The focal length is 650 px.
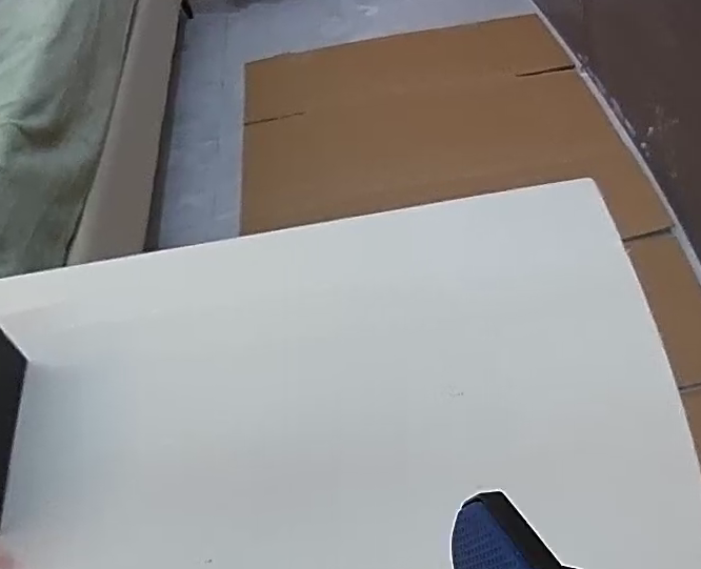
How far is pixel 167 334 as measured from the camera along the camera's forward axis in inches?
13.65

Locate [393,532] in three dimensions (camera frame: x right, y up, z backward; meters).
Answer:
(0.022, -0.103, -0.260)

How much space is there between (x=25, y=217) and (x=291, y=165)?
0.611m

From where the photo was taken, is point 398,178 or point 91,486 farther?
point 398,178

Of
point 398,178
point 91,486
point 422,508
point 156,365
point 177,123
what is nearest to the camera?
point 422,508

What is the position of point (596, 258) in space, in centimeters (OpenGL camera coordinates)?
(13.3, 1.5, -33.1)

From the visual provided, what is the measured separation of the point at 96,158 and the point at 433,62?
0.759 meters

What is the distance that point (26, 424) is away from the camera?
31.9cm

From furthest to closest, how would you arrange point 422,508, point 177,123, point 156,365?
1. point 177,123
2. point 156,365
3. point 422,508

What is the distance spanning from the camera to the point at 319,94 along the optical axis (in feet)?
4.131

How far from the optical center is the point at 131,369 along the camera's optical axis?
0.335 meters

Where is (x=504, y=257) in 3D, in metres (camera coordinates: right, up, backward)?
(0.084, 0.015, -0.343)

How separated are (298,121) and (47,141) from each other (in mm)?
623

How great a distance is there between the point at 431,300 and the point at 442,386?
0.166 feet

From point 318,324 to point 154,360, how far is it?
9.1 cm

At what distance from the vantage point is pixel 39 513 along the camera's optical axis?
0.282 m

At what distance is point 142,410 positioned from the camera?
317mm

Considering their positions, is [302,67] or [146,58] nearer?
[146,58]

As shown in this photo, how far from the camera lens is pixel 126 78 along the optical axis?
93.7 centimetres

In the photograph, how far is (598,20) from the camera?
3.393 feet

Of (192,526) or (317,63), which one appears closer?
(192,526)

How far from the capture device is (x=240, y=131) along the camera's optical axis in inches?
48.06

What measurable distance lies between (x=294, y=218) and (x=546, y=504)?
0.825 metres
